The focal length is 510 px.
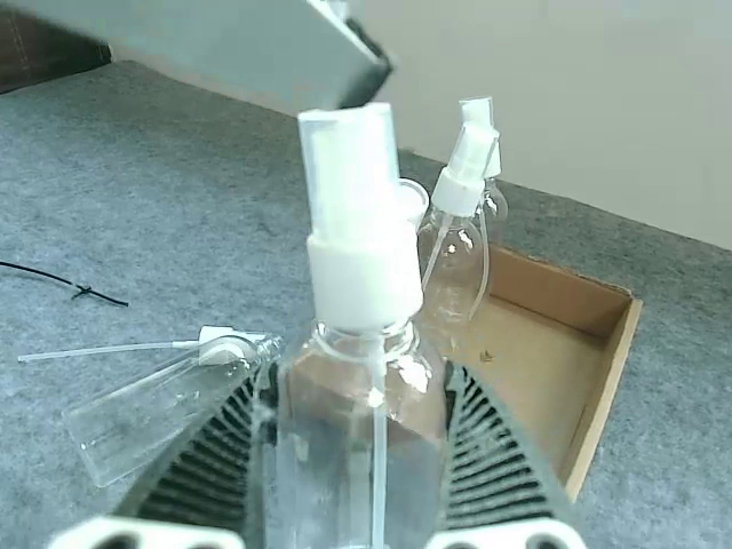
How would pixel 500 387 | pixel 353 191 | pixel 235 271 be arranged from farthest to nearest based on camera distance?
pixel 235 271 → pixel 500 387 → pixel 353 191

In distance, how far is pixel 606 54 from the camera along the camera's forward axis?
1.307 ft

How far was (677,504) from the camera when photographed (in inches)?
10.02

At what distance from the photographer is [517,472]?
8.8 cm

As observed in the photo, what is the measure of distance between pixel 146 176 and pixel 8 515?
31.3 centimetres

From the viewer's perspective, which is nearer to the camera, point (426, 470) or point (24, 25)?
point (426, 470)

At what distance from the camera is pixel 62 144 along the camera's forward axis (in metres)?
0.513

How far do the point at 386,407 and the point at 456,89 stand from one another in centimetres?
42.4

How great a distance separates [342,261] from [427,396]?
0.121 feet

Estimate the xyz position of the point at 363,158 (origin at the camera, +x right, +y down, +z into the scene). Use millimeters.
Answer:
(-3, -20, 89)

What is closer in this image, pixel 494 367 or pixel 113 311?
pixel 494 367

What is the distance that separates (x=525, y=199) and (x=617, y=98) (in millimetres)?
109

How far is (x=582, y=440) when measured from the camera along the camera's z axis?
235 mm

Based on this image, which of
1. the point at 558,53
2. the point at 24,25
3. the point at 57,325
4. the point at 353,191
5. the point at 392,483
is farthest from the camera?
the point at 24,25

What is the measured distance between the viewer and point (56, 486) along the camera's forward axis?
0.812 ft

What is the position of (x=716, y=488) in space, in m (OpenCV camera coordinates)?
(0.172, 0.109, 0.262)

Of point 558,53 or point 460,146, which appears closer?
point 460,146

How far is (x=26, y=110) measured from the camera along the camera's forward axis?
0.571m

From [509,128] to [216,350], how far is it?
0.325 meters

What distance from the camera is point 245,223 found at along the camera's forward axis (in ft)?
1.389

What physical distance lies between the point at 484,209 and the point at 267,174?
267 mm

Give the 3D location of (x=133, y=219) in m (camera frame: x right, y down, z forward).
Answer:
(-0.199, -0.046, 0.421)

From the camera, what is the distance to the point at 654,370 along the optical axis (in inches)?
12.69
